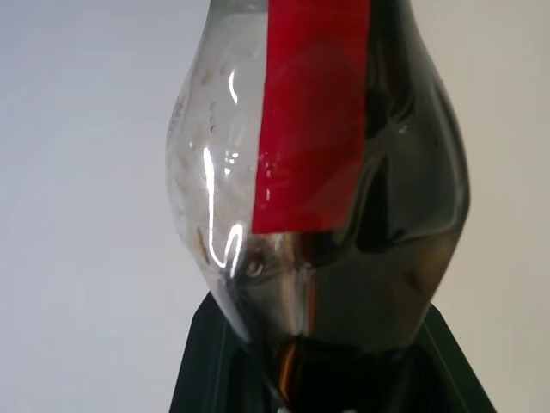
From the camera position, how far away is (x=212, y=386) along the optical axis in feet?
0.190

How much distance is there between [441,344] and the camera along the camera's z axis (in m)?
0.067

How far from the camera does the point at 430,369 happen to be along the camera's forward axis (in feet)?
0.211

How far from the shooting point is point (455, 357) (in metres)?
0.065

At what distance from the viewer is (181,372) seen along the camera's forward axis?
0.061 meters

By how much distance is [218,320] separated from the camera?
6.6 centimetres

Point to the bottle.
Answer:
[318, 172]
